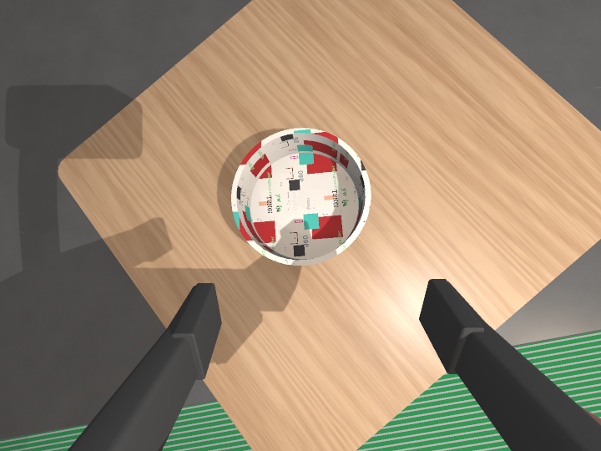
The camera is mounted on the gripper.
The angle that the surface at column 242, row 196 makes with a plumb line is 0 degrees.
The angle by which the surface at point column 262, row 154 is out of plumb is 0 degrees.
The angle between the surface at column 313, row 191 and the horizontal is 0 degrees.
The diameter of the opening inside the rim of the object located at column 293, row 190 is 103 mm.
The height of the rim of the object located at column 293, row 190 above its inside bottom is 42 mm.
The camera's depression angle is 82 degrees.
